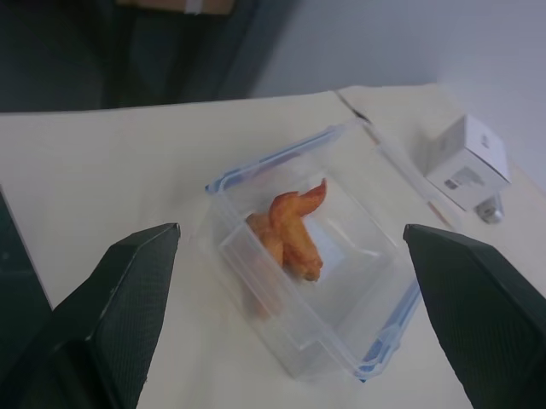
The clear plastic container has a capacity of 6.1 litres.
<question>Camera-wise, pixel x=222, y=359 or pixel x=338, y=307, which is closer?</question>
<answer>pixel x=222, y=359</answer>
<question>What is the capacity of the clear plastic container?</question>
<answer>The clear plastic container has a capacity of 6.1 litres.</answer>
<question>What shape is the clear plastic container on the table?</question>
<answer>A rectangular open box</answer>
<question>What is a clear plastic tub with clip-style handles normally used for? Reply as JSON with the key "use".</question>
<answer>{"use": "storing things, such as food"}</answer>
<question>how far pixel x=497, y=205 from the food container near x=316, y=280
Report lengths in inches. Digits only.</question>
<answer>13.3</answer>
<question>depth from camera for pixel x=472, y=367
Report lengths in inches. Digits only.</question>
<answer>2.7</answer>
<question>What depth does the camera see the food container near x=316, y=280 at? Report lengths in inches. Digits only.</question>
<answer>10.8</answer>
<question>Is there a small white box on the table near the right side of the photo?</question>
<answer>Yes, there is.</answer>
